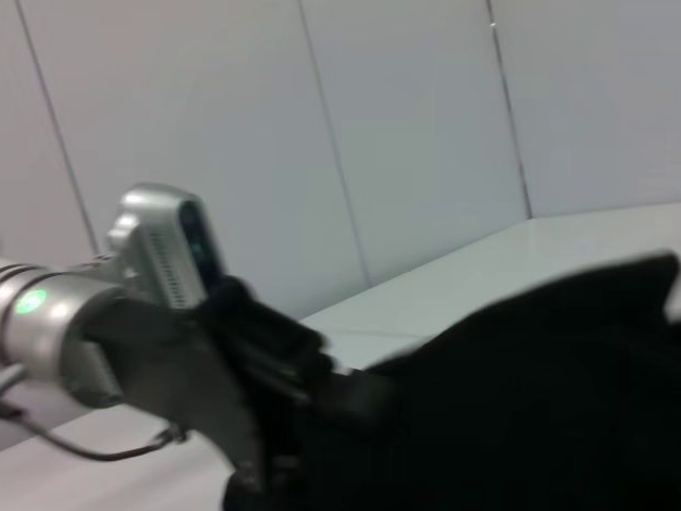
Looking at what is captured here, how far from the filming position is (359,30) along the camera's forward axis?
3.562 ft

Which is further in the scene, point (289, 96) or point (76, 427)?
point (289, 96)

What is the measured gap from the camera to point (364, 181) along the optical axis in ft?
3.604

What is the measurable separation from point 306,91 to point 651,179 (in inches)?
23.56

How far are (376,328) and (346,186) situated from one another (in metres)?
0.334

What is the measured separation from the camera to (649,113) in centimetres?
108.8

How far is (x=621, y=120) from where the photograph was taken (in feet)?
3.689

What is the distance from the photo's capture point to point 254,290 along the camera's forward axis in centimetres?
98.0

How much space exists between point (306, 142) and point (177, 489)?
63.4cm

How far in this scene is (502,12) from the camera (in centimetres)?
123.0

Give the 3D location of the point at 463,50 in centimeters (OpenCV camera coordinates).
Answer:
(22.8, -37.9, 122.2)

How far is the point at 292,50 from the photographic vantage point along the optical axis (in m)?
1.013

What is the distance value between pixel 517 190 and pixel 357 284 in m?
0.432

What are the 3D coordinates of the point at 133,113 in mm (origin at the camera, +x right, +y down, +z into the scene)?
(-272, -186, 874)

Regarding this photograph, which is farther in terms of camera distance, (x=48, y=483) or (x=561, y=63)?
(x=561, y=63)

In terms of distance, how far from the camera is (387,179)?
1.126 m
